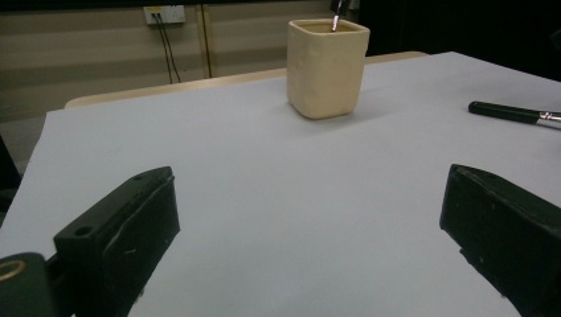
Quick check: how far is pixel (359, 210) from pixel (506, 274)?
A. 9cm B. 18cm C. 33cm D. 62cm
Answer: B
I'd like the distance from the camera to pixel (506, 274).
A. 7cm B. 10cm
Answer: A
Pixel (537, 271) closer than 4cm to the lens?
A. No B. Yes
Answer: A
